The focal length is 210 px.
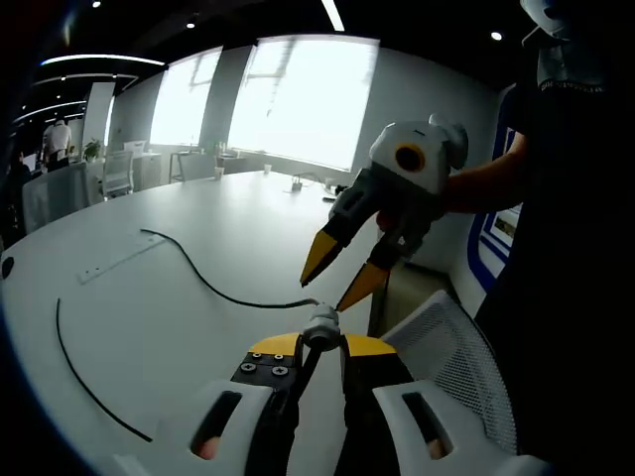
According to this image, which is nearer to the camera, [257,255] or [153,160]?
[257,255]

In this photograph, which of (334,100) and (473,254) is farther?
(334,100)

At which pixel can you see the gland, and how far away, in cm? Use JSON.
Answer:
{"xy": [319, 325], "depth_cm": 11.3}

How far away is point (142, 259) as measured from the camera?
378mm

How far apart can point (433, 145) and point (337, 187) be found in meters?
1.544

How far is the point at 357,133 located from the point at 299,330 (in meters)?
2.466

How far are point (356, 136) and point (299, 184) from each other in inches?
51.38

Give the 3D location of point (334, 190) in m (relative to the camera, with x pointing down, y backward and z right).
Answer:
(-0.418, -1.752, 0.117)

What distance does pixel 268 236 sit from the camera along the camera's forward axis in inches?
26.00

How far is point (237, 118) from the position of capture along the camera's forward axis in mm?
2603

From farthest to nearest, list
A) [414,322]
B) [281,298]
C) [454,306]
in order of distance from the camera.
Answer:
1. [281,298]
2. [414,322]
3. [454,306]

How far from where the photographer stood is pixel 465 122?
1.761 m

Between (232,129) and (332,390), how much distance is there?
334.5 centimetres

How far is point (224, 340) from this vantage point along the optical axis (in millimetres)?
281

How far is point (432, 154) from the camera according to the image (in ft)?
0.469

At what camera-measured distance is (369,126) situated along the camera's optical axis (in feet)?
7.076

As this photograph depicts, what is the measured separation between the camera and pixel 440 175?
5.99 inches

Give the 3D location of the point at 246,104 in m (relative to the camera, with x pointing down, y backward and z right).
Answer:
(-2.011, -2.499, -1.107)
